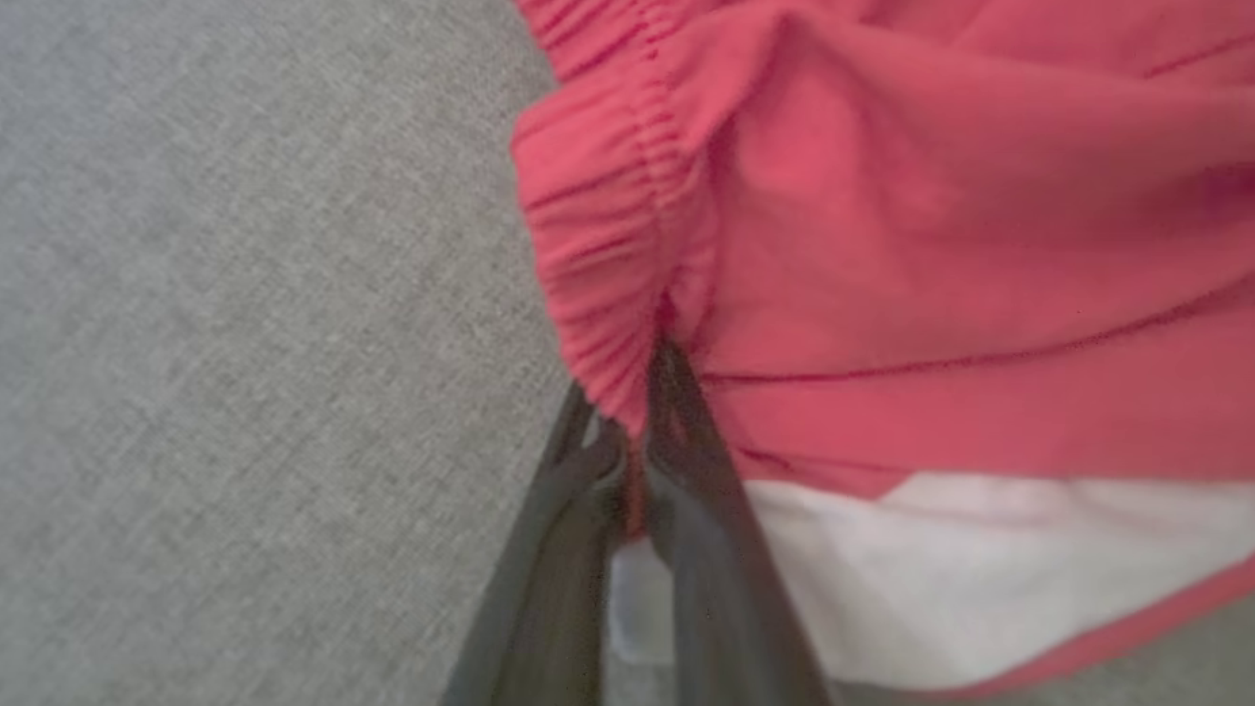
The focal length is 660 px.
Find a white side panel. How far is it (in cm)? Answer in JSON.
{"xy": [984, 560], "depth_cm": 8.8}
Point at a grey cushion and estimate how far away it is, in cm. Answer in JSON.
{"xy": [102, 259], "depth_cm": 10.7}
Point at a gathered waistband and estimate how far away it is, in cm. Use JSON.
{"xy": [605, 232], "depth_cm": 7.8}
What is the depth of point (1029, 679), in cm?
9.2
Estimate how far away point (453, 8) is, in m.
0.12
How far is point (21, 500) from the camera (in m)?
0.10
